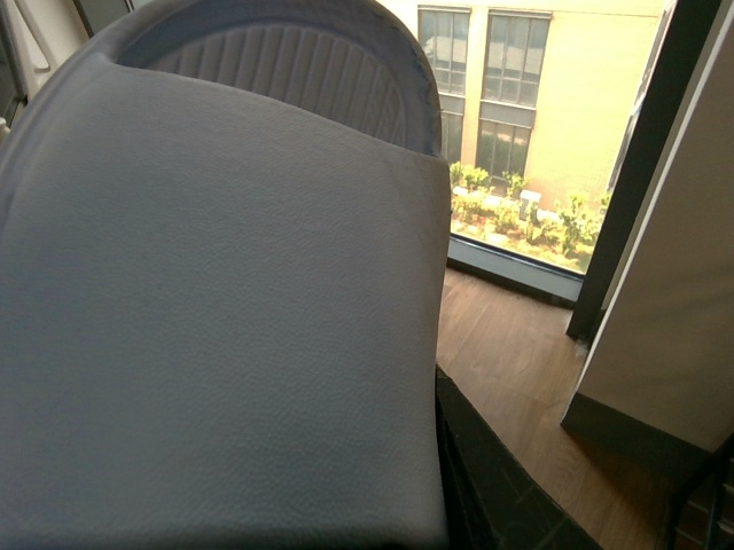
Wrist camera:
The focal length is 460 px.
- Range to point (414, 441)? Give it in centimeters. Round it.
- approx. 7 cm
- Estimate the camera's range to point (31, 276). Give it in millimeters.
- approx. 64 mm
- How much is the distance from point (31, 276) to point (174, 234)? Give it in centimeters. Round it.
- approx. 2 cm
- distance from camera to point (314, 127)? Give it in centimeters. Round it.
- approx. 7 cm
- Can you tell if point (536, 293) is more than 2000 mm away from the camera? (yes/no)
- no
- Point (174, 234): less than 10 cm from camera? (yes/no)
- yes
